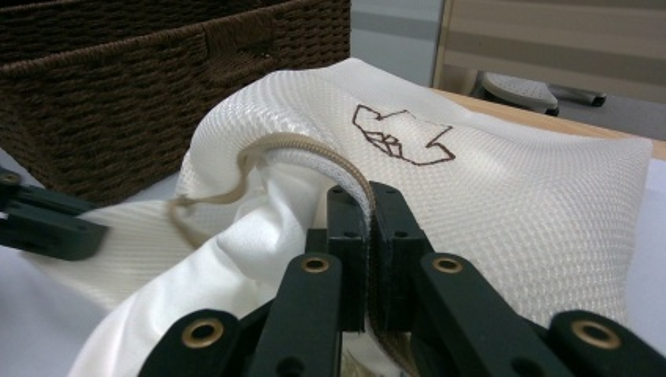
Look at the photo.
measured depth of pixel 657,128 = 57 inches
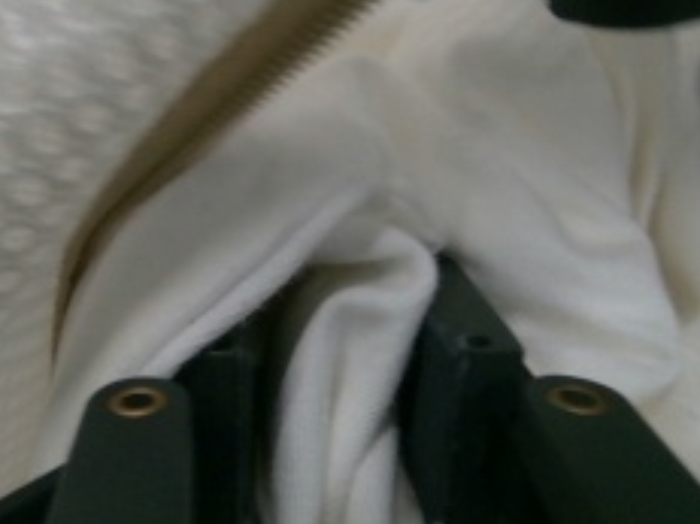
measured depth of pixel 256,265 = 3 inches
